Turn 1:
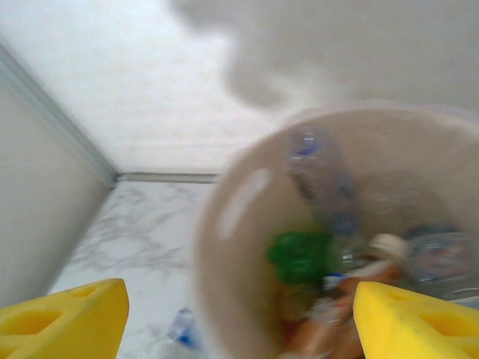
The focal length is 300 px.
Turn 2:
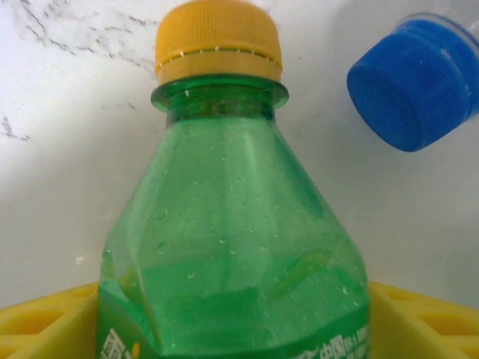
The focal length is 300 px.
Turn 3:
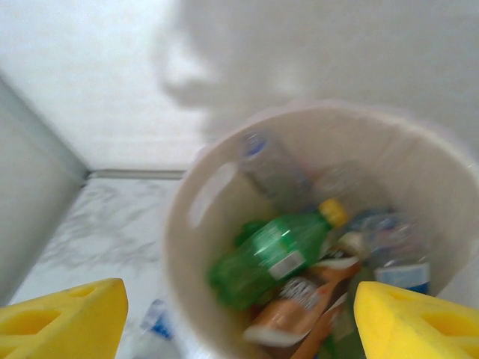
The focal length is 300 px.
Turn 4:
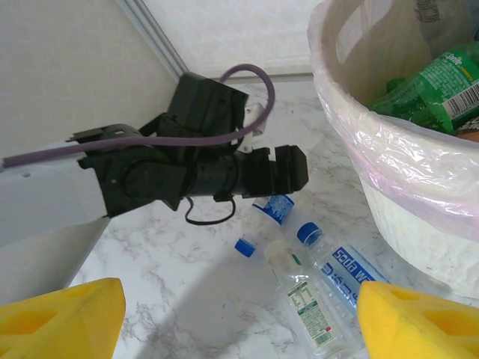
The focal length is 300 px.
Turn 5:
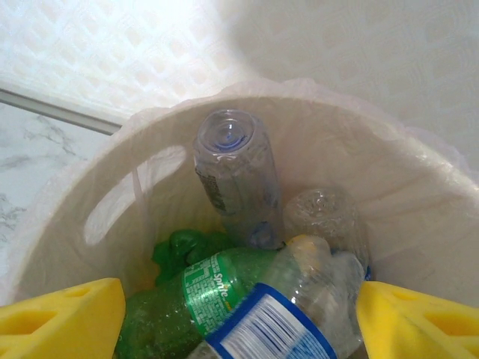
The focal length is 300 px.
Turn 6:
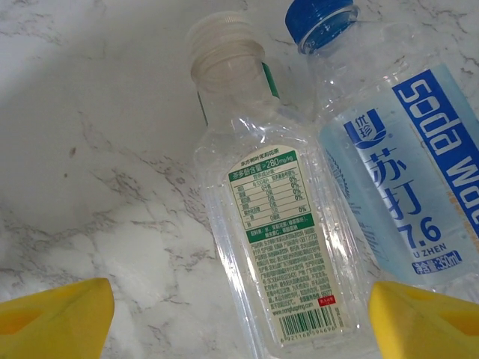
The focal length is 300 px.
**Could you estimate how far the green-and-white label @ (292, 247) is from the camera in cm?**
approximately 11.4 centimeters

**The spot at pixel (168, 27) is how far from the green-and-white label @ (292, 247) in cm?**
approximately 16.4 centimeters

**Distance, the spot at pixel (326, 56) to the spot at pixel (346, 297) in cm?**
approximately 11.3 centimeters

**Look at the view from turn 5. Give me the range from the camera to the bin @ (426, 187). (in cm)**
approximately 20.3 centimeters

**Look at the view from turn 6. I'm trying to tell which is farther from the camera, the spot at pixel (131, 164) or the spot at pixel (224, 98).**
the spot at pixel (131, 164)

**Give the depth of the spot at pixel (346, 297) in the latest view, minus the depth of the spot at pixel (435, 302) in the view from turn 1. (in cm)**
3.6 centimeters

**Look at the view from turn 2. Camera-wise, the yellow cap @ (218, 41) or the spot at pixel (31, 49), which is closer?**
the yellow cap @ (218, 41)

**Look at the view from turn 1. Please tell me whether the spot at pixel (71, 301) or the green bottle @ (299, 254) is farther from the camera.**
the green bottle @ (299, 254)

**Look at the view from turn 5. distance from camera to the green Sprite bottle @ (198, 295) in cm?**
approximately 18.8 centimeters

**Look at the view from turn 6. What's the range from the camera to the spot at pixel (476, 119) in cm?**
approximately 11.1 centimeters

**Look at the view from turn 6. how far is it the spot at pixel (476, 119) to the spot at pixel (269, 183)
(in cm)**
approximately 8.2 centimeters

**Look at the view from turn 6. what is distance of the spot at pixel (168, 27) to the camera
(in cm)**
approximately 19.3 centimeters

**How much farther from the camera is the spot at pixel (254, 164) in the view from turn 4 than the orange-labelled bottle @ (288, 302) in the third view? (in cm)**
9.9 centimeters

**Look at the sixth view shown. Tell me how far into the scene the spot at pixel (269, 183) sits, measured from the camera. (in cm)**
approximately 11.8 centimeters

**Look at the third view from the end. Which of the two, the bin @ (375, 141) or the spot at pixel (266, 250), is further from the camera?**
the spot at pixel (266, 250)

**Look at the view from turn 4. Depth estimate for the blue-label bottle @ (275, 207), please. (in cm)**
approximately 44.9 centimeters

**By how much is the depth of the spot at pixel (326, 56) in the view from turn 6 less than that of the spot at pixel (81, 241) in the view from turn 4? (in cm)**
54.7 centimeters

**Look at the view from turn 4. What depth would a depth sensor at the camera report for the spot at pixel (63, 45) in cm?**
approximately 61.1 centimeters

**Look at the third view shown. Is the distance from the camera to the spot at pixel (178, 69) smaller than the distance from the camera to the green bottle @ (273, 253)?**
no

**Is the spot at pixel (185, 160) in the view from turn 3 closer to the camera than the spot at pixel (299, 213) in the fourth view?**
no

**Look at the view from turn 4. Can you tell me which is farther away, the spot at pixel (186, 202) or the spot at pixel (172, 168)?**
the spot at pixel (186, 202)

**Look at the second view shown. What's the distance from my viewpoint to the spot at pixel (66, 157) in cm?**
approximately 10.4 centimeters

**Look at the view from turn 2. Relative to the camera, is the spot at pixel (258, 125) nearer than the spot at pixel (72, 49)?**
yes

